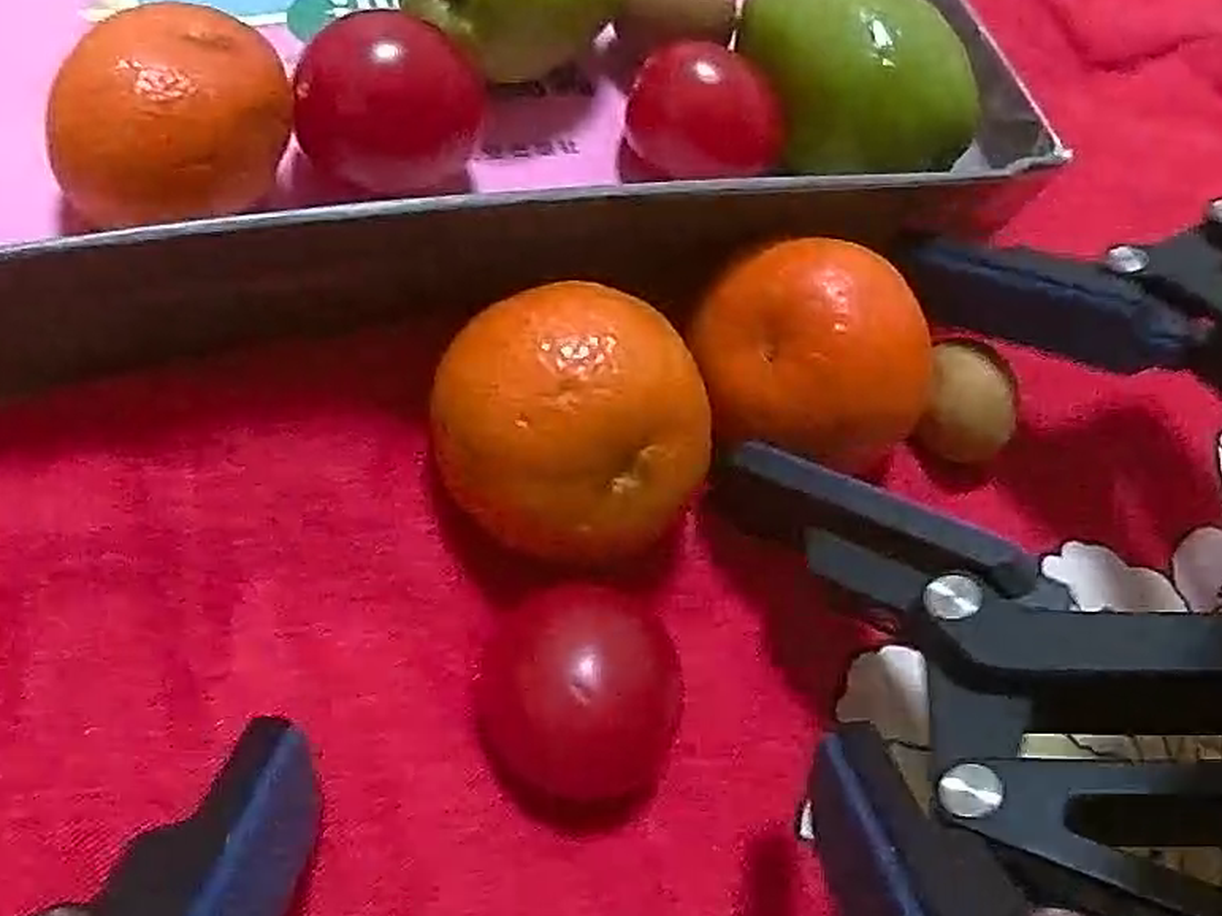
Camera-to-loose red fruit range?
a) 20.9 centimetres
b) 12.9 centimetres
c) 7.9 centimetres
b)
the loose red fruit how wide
2.9 centimetres
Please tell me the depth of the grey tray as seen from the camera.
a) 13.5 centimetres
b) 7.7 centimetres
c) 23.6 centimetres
a)
